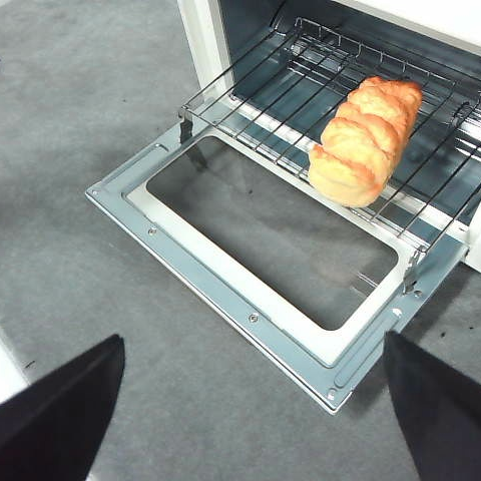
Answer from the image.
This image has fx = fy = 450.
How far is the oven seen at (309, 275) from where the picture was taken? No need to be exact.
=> About 39 cm
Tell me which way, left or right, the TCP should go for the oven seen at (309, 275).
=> Right
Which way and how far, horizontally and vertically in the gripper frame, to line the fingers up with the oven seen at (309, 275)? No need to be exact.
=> Right by 5 cm and down by 10 cm
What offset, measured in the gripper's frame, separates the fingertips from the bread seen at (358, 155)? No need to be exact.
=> Right by 7 cm, up by 1 cm and forward by 20 cm
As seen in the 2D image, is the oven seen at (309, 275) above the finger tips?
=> Yes
